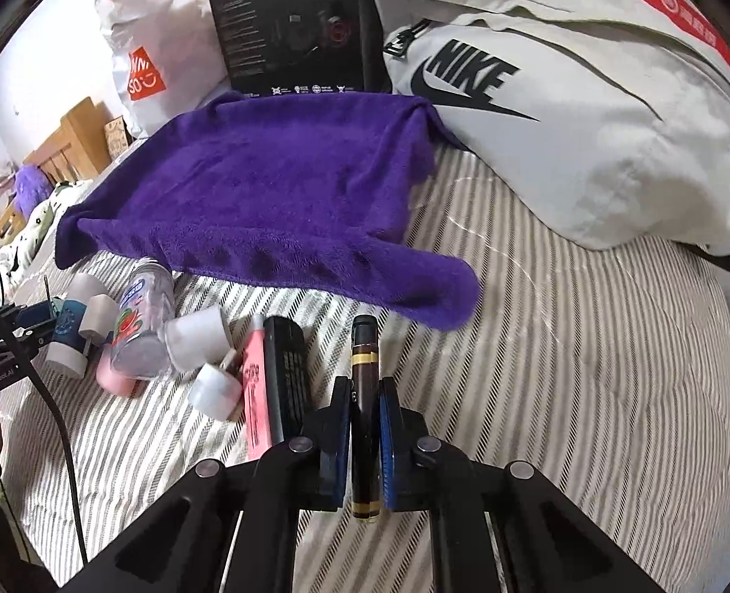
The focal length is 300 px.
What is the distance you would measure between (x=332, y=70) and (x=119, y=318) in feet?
1.16

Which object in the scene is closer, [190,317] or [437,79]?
[190,317]

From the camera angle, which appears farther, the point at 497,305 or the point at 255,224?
the point at 255,224

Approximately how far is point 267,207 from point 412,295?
5.22 inches

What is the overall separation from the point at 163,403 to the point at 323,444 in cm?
12.0

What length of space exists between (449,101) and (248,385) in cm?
25.3

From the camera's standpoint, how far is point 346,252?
13.3cm

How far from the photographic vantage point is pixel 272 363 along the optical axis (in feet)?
0.42

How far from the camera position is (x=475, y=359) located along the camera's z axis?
140mm

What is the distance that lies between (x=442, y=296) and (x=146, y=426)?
0.18 m

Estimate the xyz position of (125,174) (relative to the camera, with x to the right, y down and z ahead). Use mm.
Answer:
(-281, -148, 250)

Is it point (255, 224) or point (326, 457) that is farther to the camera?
point (255, 224)

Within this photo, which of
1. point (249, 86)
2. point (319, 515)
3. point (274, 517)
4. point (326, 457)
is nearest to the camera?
point (274, 517)

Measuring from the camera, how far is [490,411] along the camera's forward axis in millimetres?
125

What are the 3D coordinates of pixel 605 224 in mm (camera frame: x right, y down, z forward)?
(162, -51, 151)

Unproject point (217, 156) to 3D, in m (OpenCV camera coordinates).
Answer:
(-0.154, -0.149, 0.265)

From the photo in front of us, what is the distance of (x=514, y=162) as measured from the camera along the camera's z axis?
0.18 meters

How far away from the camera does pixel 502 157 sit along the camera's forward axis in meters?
0.19

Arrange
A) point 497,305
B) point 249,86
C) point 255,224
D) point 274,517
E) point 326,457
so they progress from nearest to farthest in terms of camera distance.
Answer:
point 274,517 < point 326,457 < point 497,305 < point 255,224 < point 249,86

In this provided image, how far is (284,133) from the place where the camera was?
275 millimetres

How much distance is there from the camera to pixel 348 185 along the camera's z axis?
0.697ft

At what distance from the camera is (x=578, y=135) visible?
0.12 metres

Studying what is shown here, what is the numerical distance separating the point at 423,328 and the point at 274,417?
0.08 metres
